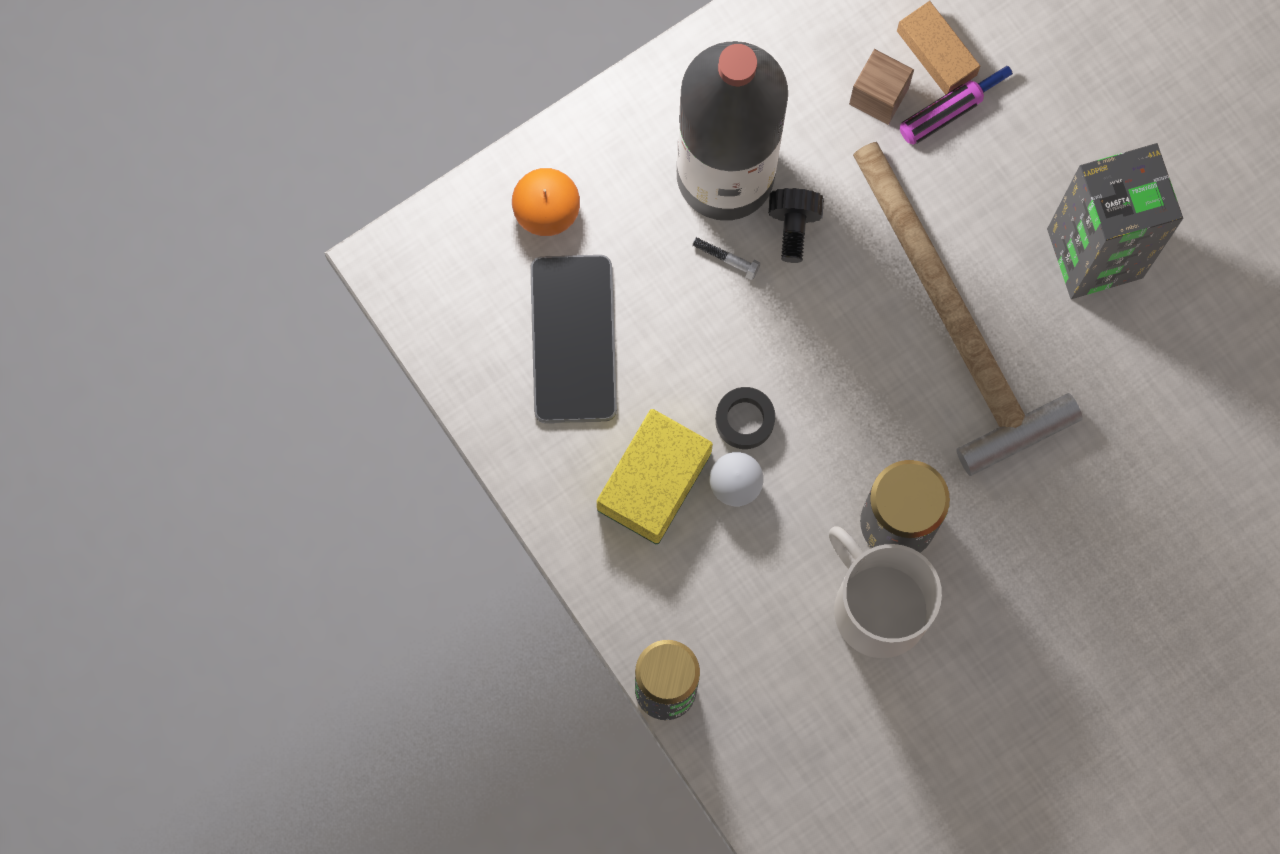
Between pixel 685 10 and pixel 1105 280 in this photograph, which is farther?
pixel 685 10

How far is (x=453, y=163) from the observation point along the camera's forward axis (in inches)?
142.99

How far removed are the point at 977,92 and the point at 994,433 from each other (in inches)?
12.17

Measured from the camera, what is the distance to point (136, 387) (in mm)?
3576

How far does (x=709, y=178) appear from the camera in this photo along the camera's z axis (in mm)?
2562

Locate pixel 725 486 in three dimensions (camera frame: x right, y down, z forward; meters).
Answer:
(0.073, 0.051, 2.589)

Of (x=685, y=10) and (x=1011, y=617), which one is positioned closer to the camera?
(x=1011, y=617)

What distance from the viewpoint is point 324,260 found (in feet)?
11.84

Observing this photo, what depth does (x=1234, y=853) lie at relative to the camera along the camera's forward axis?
2570 millimetres

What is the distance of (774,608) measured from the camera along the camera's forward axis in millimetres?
2611

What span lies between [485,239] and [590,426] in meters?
0.19

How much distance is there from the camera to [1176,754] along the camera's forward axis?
2587 mm

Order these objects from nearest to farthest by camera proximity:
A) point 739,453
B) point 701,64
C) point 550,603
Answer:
point 701,64, point 739,453, point 550,603

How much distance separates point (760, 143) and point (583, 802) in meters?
1.22

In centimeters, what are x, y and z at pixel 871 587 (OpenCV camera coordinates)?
(20.0, 13.9, 261.1)

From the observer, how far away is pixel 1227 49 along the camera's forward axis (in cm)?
271.3

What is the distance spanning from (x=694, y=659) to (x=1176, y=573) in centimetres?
45.1

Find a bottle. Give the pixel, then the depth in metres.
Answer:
(730, 129), 2.439 metres
